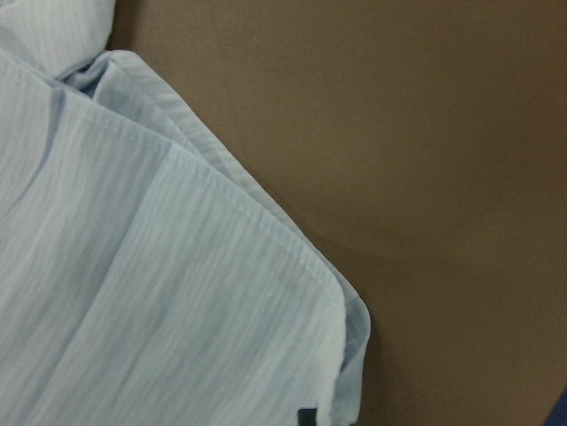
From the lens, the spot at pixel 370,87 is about 168mm away.
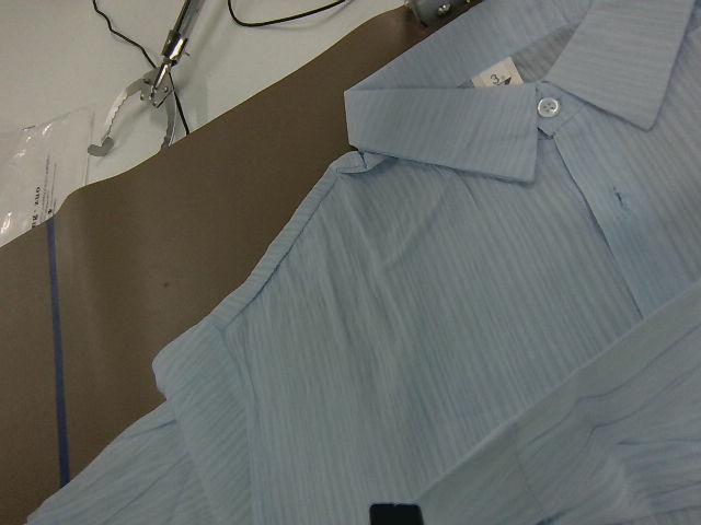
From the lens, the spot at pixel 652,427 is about 224mm away.
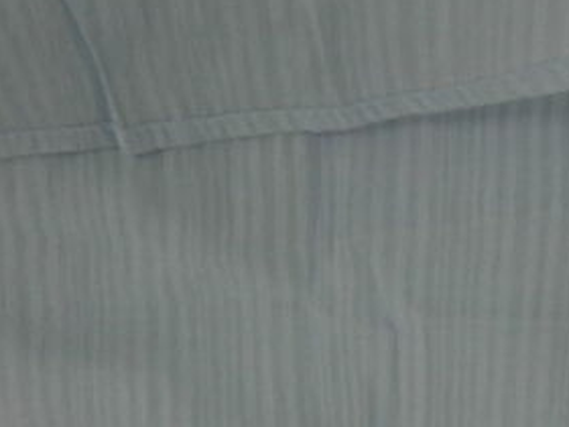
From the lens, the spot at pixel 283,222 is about 255mm away.
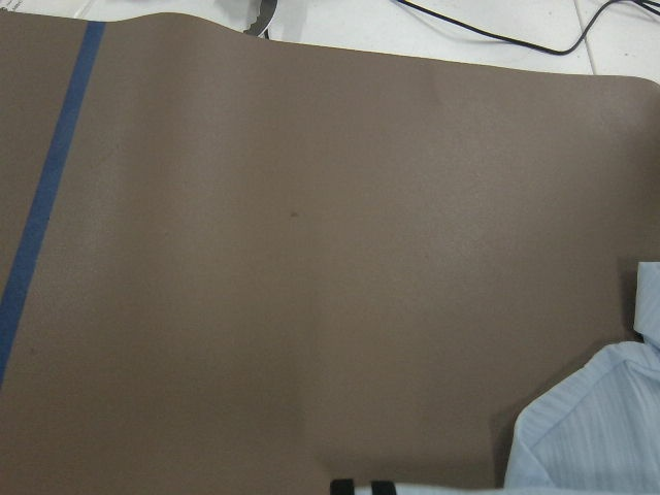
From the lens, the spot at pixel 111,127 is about 251mm away.
